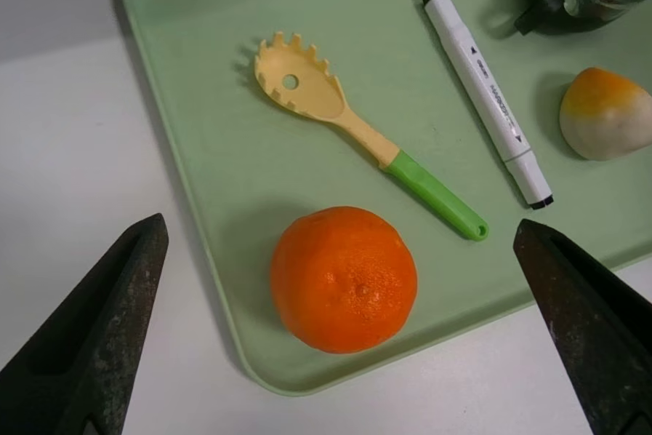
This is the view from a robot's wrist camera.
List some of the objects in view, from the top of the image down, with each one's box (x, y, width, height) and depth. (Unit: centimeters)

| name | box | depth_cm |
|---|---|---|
| toy pasta spoon | [254, 32, 234, 209] | 28.0 |
| orange fruit | [270, 207, 147, 147] | 20.3 |

